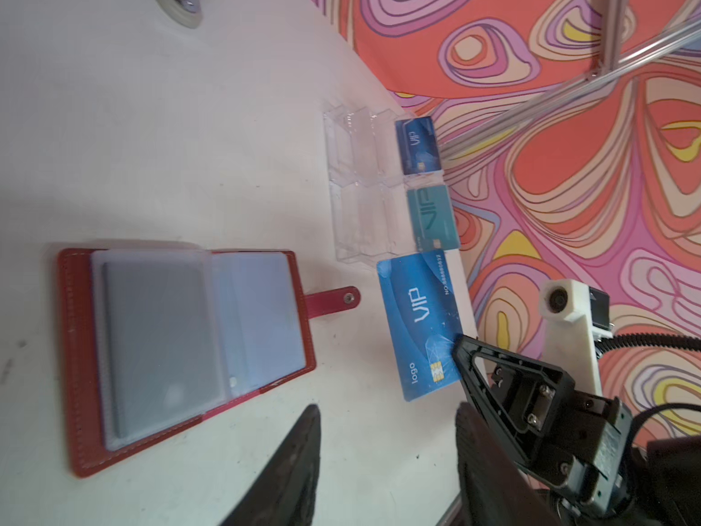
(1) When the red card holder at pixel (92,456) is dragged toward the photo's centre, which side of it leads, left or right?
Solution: right
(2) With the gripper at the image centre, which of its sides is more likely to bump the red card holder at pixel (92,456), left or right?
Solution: left
